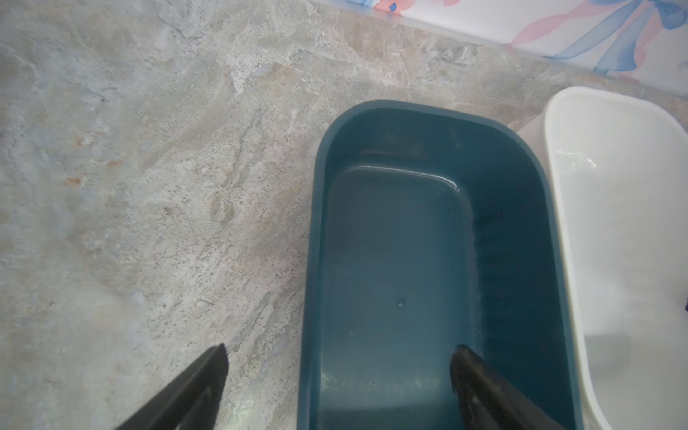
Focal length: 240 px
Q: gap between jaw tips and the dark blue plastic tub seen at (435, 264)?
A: 14.1 cm.
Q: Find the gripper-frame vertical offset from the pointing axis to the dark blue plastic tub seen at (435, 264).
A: Down by 3.7 cm.
